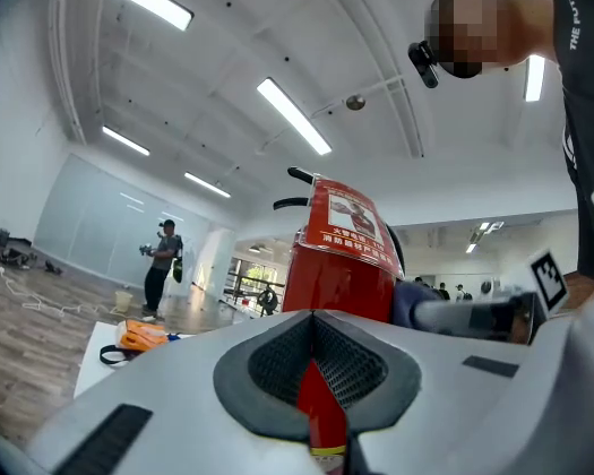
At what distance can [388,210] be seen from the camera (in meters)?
2.596

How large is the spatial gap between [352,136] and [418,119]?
1171 mm

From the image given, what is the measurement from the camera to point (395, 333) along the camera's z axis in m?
0.073

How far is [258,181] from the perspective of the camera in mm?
4802

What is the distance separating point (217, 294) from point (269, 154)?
4506 millimetres

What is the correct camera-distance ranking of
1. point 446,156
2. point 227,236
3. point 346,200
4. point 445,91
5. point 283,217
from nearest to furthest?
point 346,200
point 445,91
point 446,156
point 283,217
point 227,236

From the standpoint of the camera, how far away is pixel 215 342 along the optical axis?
7.4 cm

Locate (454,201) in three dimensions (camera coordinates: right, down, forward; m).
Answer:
(2.337, -0.506, 1.917)

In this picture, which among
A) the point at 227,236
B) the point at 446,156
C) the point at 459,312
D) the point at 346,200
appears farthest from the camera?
the point at 227,236

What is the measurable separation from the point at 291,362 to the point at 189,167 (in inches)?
228.53

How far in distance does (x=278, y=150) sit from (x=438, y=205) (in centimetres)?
331.1

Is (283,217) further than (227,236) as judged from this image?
No

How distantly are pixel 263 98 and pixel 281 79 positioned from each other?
24.26 inches

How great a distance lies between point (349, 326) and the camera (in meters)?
0.089

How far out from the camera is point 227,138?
3.426 meters

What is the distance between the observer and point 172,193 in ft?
13.786

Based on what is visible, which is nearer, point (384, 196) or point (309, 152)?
point (384, 196)

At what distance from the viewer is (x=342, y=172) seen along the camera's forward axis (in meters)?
3.425

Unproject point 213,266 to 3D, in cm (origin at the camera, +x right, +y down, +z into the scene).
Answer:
(-278.4, 97.5, 542.5)

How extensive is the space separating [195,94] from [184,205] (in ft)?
9.948

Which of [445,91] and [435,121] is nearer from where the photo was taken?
[445,91]

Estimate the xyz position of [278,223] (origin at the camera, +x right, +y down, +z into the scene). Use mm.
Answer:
(-470, -363, 4387)

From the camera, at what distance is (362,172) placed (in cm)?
309.2
